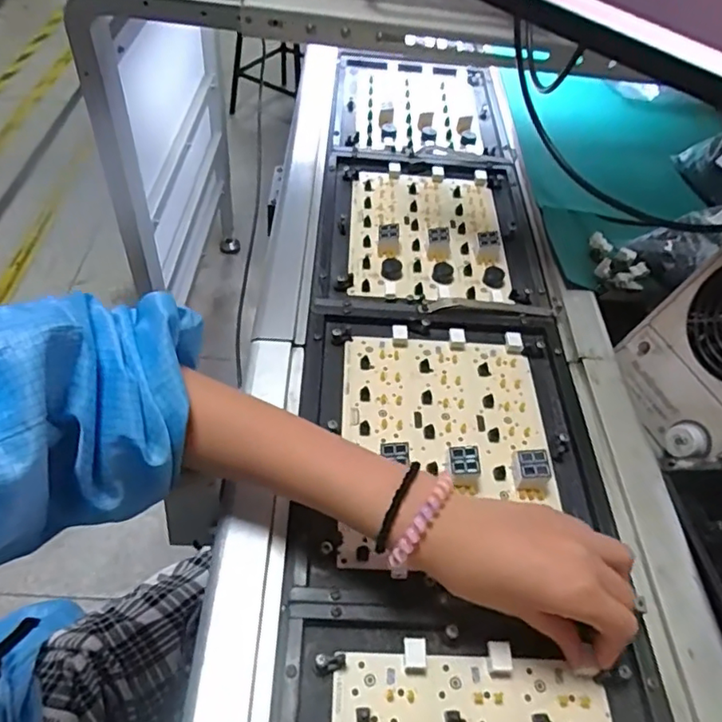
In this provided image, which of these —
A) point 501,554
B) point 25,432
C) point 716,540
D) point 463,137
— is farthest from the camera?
point 463,137

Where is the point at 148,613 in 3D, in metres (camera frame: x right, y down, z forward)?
(-0.223, 0.266, 0.597)

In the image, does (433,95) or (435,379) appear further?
(433,95)

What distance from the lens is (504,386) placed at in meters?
0.502

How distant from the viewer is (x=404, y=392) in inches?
19.28

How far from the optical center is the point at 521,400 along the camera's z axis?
1.617 ft

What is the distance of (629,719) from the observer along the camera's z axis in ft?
1.126

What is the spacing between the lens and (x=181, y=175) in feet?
3.668

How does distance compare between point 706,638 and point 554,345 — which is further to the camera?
point 554,345

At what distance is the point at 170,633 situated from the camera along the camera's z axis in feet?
1.889

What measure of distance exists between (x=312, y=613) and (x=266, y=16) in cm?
62.2

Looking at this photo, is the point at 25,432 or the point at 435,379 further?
the point at 435,379

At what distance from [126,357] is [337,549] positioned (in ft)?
0.618

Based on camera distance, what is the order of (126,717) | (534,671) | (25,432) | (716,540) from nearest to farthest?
(25,432)
(534,671)
(716,540)
(126,717)

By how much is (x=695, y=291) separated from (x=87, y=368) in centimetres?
49.6

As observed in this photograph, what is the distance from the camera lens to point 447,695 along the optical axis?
343 millimetres

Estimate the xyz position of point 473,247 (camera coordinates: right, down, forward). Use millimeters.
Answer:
(121, -122, 618)

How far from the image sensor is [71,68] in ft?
7.472

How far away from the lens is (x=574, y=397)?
0.499 metres

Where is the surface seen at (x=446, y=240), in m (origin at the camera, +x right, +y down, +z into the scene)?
(0.090, -0.126, 0.603)

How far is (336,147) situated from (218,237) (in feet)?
3.441

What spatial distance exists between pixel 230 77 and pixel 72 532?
1.620 meters

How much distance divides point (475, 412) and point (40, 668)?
464mm
